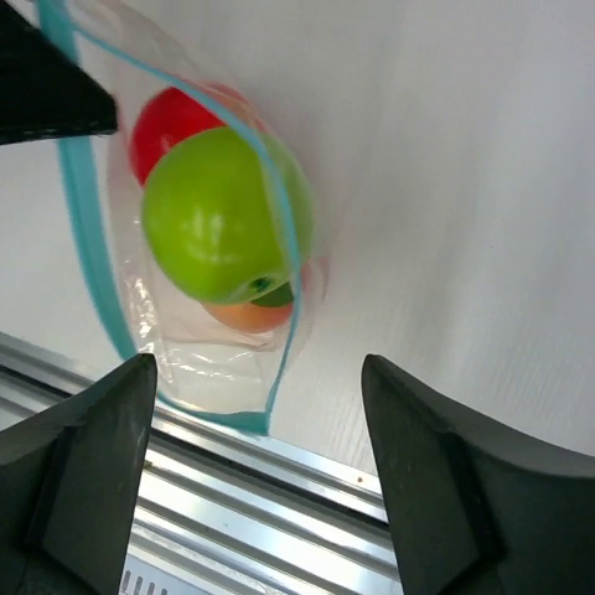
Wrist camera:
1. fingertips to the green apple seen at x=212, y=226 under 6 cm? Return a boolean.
false
